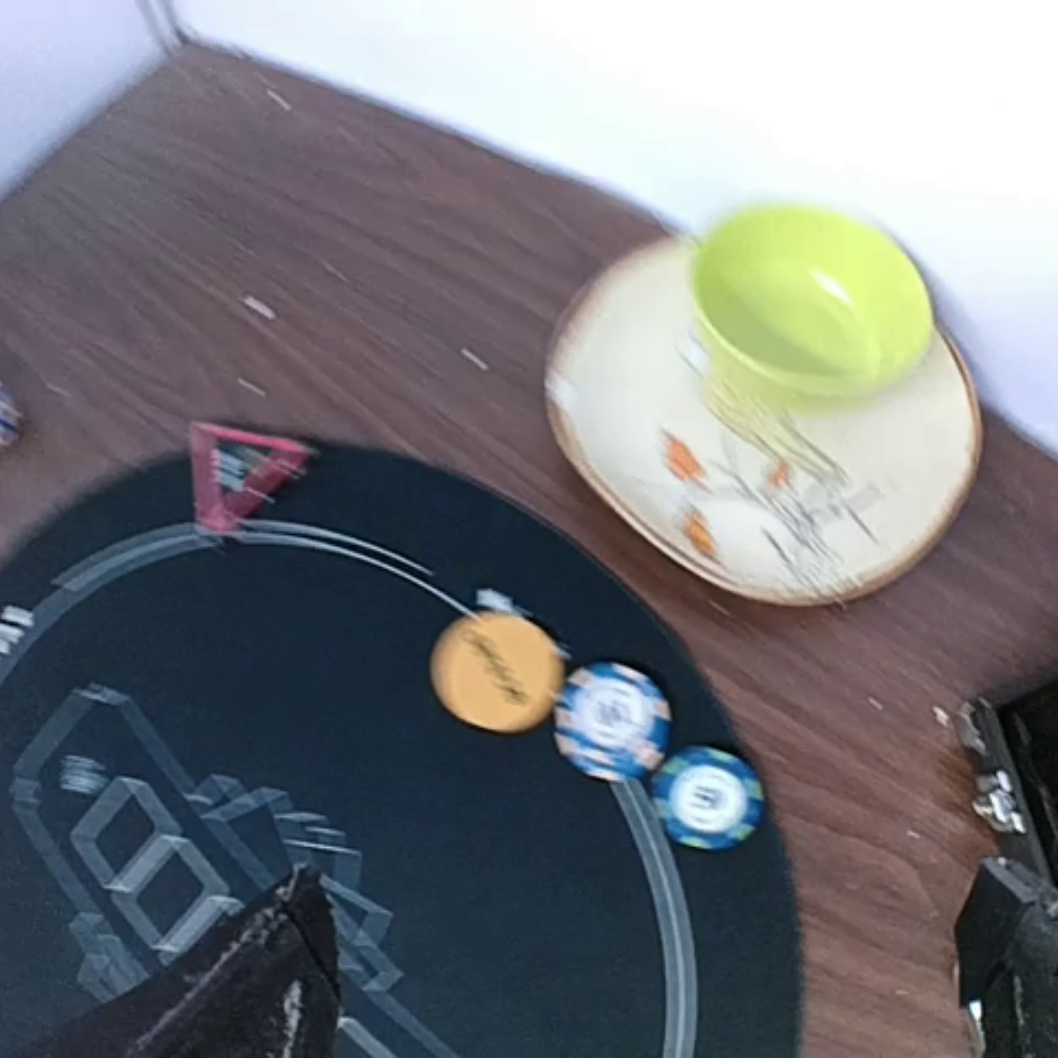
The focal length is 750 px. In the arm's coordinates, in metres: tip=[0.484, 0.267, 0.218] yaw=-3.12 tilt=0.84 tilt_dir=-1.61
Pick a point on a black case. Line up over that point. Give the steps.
Black case: at (1056, 748)
Going straight down, the gripper lands at: (625, 869)
Error right in the image ≈ 0.191 m
Error up in the image ≈ 0.037 m
Image right, in the arm's axes = (cos(yaw), sin(yaw)) = (cos(-3.12), sin(-3.12)) = (-1.000, -0.022)
Image up, in the arm's axes = (-sin(yaw), cos(yaw)) = (0.022, -1.000)
Move = error right · image right + error up · image up = 0.191 · (-1.000, -0.022) + 0.037 · (0.022, -1.000) = (-0.190, -0.041) m
Goal = tip + move = (0.484, 0.267) + (-0.190, -0.041) = (0.294, 0.226) m
Distance to move = √((-0.190)² + (-0.041)²) = 0.194 m
Lined up already (within 0.02 m)? 0.194 ≥ 0.02, so no
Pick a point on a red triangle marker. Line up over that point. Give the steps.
Red triangle marker: at (239, 468)
Going straight down, the gripper lands at: (625, 869)
Error right in the image ≈ -0.188 m
Error up in the image ≈ 0.175 m
Image right, in the arm's axes = (cos(yaw), sin(yaw)) = (cos(-3.12), sin(-3.12)) = (-1.000, -0.022)
Image up, in the arm's axes = (-sin(yaw), cos(yaw)) = (0.022, -1.000)
Move = error right · image right + error up · image up = -0.188 · (-1.000, -0.022) + 0.175 · (0.022, -1.000) = (0.192, -0.171) m
Goal = tip + move = (0.484, 0.267) + (0.192, -0.171) = (0.676, 0.096) m
Distance to move = √(0.192² + (-0.171)²) = 0.257 m
Lined up already (within 0.02 m)? 0.257 ≥ 0.02, so no
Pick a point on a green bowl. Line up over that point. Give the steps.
Green bowl: at (812, 303)
Going straight down, the gripper lands at: (625, 869)
Error right in the image ≈ 0.095 m
Error up in the image ≈ 0.261 m
Image right, in the arm's axes = (cos(yaw), sin(yaw)) = (cos(-3.12), sin(-3.12)) = (-1.000, -0.022)
Image up, in the arm's axes = (-sin(yaw), cos(yaw)) = (0.022, -1.000)
Move = error right · image right + error up · image up = 0.095 · (-1.000, -0.022) + 0.261 · (0.022, -1.000) = (-0.089, -0.263) m
Goal = tip + move = (0.484, 0.267) + (-0.089, -0.263) = (0.395, 0.004) m
Distance to move = √((-0.089)² + (-0.263)²) = 0.278 m
Lined up already (within 0.02 m)? 0.278 ≥ 0.02, so no
